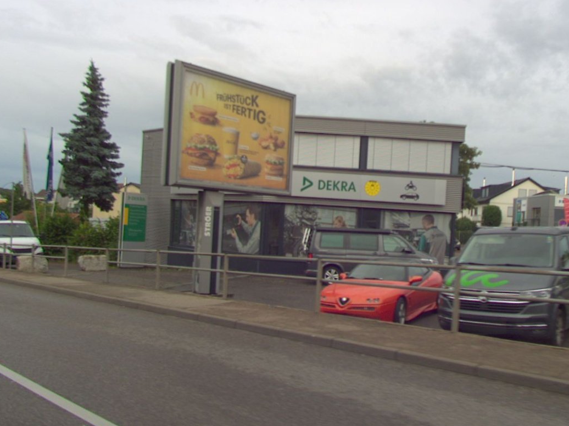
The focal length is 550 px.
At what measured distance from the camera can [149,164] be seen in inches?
1148

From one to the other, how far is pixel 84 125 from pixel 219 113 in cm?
2409

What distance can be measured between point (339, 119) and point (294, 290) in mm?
7866

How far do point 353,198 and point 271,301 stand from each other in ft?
26.3

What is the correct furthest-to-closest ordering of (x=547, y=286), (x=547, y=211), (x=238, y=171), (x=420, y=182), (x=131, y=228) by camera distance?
(x=547, y=211) > (x=131, y=228) > (x=420, y=182) > (x=238, y=171) > (x=547, y=286)

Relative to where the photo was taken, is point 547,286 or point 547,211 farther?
point 547,211

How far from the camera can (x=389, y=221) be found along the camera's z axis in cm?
2213

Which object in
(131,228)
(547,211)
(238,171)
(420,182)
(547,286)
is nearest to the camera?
(547,286)

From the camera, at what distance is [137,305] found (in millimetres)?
10528

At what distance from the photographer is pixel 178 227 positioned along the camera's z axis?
29.5 metres

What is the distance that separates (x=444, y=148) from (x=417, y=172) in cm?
149

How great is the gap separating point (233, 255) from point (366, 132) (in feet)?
41.8

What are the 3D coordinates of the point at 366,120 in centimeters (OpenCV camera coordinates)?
(334, -363, 2203)

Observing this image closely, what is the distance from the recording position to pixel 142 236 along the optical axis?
92.1ft

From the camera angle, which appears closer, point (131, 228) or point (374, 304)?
point (374, 304)

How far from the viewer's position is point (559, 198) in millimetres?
57624

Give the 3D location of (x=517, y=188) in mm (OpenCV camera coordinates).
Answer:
(33271, -3389, 76131)

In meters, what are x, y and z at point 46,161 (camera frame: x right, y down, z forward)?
(-13.96, -2.95, 33.52)

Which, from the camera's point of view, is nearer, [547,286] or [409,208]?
[547,286]

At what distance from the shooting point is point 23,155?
115 ft

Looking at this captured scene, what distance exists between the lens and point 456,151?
22.0m

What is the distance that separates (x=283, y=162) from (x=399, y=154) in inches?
332

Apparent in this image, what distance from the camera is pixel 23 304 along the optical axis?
1161 cm
